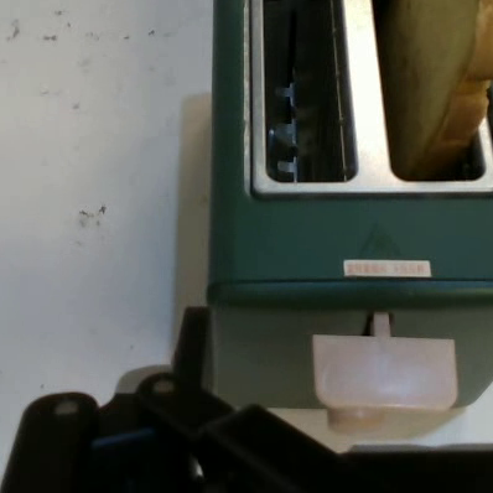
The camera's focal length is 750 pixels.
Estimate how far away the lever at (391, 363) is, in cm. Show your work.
True size ≈ 5.1 cm
Edge pixels: (312, 365), (456, 362)
Size in pixels = √((456 − 312)² + (365 − 362)²) = 144 px
Depth = focal length × true size / size in pixels = 750 × 5.1 / 144 = 26.6 cm
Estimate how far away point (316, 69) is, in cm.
41.7
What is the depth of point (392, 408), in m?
0.263
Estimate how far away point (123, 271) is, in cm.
44.9
